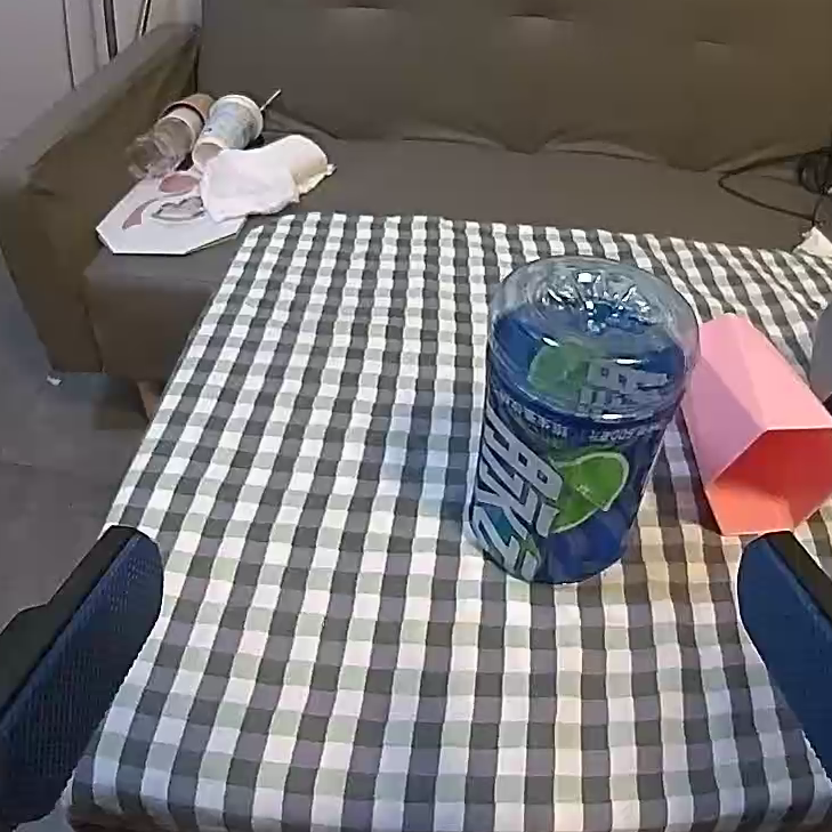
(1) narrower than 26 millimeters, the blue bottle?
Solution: Nope.
